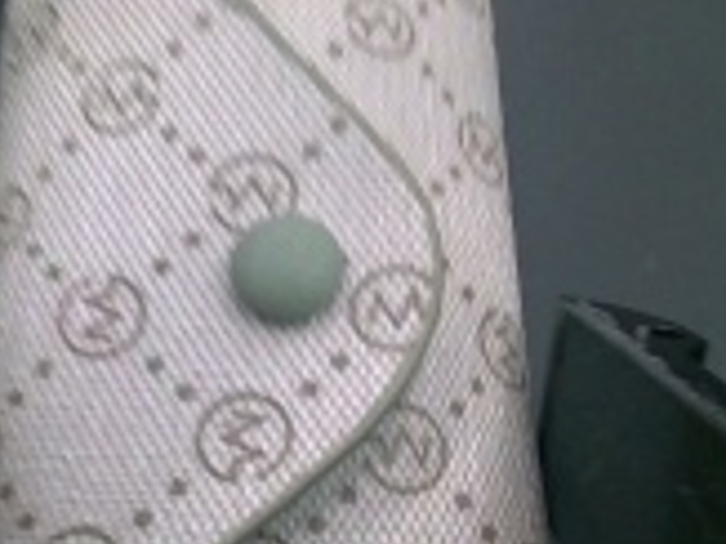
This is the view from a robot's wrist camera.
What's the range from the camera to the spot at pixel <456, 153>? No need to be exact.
It's 11 centimetres away.
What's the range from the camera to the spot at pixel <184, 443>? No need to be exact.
It's 8 centimetres away.
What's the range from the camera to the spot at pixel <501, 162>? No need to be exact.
It's 12 centimetres away.
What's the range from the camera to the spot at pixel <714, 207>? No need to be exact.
It's 14 centimetres away.
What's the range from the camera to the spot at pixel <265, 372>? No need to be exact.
It's 9 centimetres away.
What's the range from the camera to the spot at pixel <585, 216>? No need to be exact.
It's 14 centimetres away.
